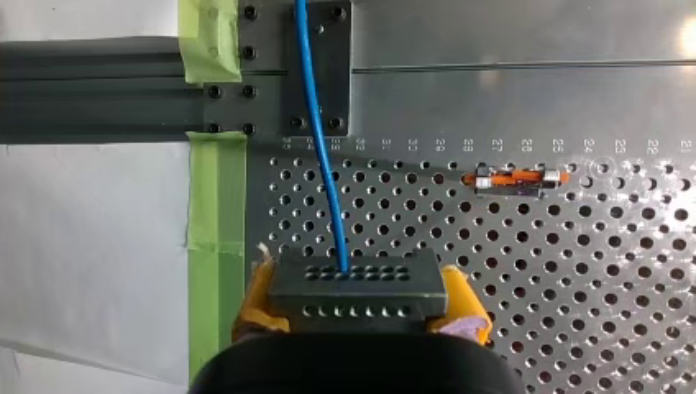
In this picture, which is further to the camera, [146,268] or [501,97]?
[146,268]

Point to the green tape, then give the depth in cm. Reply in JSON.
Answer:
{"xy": [214, 247], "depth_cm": 41.1}

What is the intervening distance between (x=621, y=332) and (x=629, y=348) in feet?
0.041

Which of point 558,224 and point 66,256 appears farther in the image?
point 66,256

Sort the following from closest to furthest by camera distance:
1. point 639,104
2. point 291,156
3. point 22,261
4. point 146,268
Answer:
point 639,104
point 291,156
point 146,268
point 22,261

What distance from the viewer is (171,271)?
0.422 m

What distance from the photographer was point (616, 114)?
33.6cm

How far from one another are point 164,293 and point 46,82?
0.220 meters

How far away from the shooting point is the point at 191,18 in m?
0.397

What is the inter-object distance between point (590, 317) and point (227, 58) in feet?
1.094

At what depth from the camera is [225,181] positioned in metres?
0.405

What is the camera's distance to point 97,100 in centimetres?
43.7

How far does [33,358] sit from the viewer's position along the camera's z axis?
467mm

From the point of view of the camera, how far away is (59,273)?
0.452 metres

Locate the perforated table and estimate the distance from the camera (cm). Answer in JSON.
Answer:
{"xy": [576, 271], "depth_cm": 35.1}

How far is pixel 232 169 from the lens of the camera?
0.403 meters

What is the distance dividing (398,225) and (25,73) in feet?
1.206

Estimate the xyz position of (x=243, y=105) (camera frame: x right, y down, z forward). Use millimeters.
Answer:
(-85, -84, 397)

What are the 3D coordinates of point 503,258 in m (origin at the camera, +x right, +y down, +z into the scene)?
(0.111, 0.035, 0.359)
